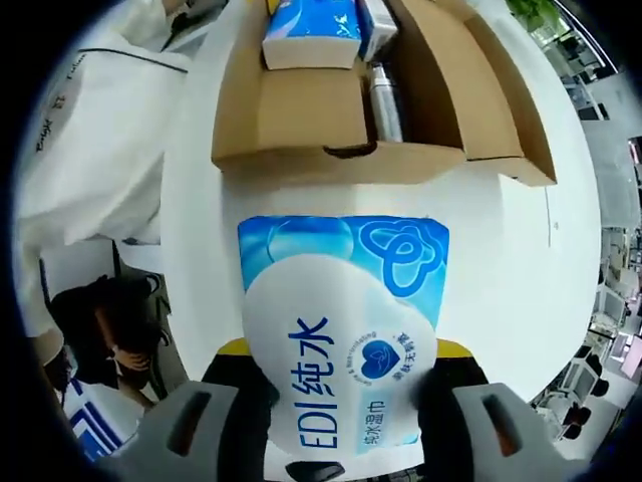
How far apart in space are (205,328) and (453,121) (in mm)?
296

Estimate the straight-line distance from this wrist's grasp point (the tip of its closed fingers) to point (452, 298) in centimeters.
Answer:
14.4

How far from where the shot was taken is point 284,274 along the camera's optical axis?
6.7 cm

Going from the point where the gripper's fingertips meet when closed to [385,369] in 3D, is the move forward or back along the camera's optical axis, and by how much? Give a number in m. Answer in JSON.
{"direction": "back", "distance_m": 0.065}

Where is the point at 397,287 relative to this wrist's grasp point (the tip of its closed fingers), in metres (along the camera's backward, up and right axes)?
(0.053, 0.040, 0.011)

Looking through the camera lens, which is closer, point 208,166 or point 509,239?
point 208,166

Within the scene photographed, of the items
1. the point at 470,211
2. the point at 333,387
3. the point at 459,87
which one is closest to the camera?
the point at 333,387

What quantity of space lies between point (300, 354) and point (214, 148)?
107 mm

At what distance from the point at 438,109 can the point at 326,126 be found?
109 mm

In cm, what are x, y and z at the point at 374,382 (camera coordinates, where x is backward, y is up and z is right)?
(-6.3, -4.9, 1.3)

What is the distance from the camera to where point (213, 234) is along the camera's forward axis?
184 millimetres

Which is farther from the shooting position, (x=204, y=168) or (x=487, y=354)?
(x=487, y=354)

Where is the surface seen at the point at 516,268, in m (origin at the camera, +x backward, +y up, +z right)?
(-0.222, -0.034, 0.257)

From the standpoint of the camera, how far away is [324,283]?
67 mm

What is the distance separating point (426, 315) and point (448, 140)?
0.380 ft

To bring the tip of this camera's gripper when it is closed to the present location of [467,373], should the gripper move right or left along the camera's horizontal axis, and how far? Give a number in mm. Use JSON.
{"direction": "right", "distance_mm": 40}

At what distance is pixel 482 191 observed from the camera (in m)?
0.208

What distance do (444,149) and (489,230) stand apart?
0.551 ft

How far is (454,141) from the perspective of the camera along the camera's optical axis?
0.112 m

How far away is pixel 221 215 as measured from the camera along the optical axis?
184 mm

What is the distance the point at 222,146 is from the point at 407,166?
0.116 metres

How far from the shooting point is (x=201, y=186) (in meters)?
0.180

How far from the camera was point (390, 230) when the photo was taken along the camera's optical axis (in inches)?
3.11

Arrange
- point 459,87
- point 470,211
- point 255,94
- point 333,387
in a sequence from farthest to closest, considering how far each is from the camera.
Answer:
point 470,211, point 255,94, point 459,87, point 333,387

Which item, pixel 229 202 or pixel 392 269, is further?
pixel 229 202

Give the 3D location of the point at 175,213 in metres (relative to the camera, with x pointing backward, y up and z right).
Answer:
(-0.178, 0.034, -0.177)

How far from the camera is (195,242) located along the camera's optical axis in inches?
7.19
